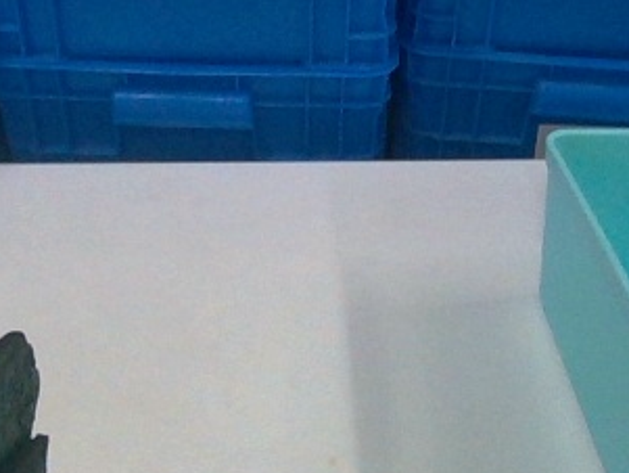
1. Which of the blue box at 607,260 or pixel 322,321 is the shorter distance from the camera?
The blue box at 607,260
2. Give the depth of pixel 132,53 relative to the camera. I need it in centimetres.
Approx. 61.4 cm
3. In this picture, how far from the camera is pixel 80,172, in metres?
Approx. 0.593 m
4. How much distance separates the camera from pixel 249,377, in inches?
Approx. 17.2 in
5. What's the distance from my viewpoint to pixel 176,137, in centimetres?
Approx. 64.8 cm
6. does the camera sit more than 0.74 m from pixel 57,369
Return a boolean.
False
